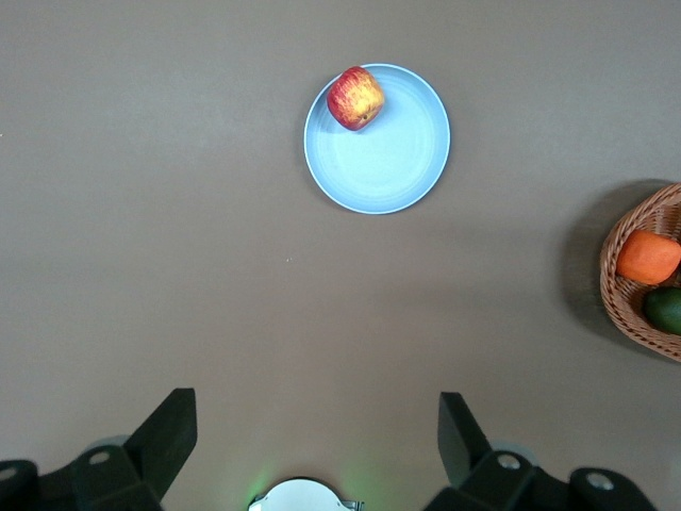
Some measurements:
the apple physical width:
0.069 meters
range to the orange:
0.536 meters
